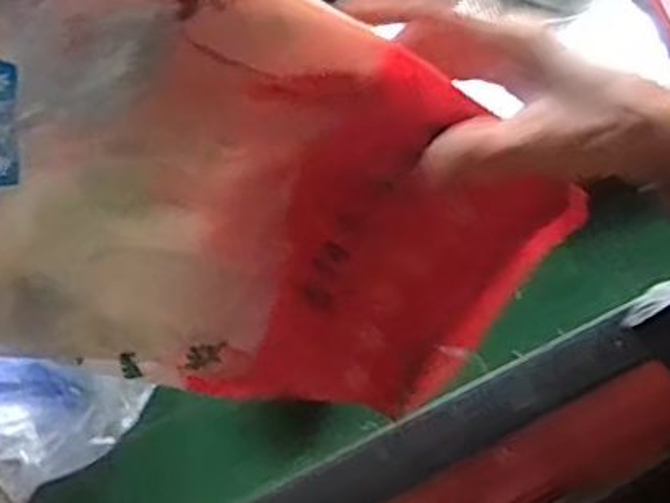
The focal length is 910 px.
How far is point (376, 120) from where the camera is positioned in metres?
0.347

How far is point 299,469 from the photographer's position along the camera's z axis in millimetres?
570

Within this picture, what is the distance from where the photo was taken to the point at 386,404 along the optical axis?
424mm

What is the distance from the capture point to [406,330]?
42.0 cm

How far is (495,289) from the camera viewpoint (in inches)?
17.76

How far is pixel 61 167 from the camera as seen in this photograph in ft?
1.002

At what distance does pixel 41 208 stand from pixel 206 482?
0.970ft

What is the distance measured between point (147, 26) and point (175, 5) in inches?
0.45

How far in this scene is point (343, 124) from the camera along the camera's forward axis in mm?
343

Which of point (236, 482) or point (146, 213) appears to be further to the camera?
point (236, 482)

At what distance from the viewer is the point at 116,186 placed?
0.321 m

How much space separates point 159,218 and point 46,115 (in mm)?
65

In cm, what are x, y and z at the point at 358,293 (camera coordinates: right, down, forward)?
(0.9, 1.8, 39.7)

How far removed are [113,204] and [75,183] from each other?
0.018m

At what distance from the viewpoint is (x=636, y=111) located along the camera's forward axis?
1.197 ft

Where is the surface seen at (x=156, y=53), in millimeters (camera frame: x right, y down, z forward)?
(-58, -64, 290)

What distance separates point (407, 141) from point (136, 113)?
0.110m

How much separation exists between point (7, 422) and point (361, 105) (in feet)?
0.990

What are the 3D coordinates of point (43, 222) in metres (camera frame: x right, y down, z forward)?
(-0.103, -0.010, 0.313)
